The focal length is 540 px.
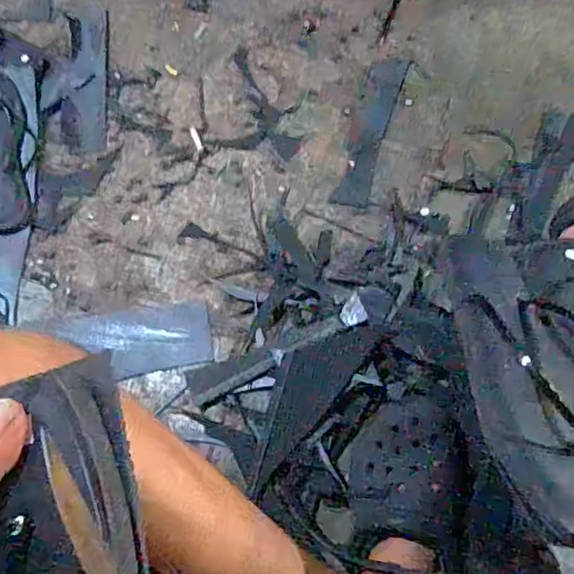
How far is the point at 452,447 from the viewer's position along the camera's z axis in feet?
1.601

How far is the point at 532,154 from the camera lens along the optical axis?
0.693 metres

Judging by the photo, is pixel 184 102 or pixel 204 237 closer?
pixel 204 237

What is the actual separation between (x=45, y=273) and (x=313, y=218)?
1.147 ft

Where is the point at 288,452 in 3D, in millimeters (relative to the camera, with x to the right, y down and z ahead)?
(1, 168, 549)

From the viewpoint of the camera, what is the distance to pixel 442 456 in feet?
1.604

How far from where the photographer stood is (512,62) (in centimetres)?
74.9

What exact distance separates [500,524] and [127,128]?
679mm

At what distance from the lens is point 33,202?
0.735m

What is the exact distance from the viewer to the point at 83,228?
722mm

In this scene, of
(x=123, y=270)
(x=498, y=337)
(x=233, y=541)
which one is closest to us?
(x=233, y=541)

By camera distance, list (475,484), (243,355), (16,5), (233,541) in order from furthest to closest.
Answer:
(16,5)
(243,355)
(475,484)
(233,541)

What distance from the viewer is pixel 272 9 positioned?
2.748ft

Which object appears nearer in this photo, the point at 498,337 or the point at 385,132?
the point at 498,337

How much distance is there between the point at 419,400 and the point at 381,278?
15.5 centimetres

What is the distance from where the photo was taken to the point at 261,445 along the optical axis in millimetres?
558

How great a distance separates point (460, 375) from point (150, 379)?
13.21 inches

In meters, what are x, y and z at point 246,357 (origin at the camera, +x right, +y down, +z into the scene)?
(-0.045, 0.079, 0.606)

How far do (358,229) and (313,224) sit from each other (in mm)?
57

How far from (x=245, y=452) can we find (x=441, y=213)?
36.9 cm

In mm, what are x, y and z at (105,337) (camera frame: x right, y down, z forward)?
(-211, 59, 631)

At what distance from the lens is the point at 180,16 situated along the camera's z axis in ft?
2.772

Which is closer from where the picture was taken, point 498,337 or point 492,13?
point 498,337
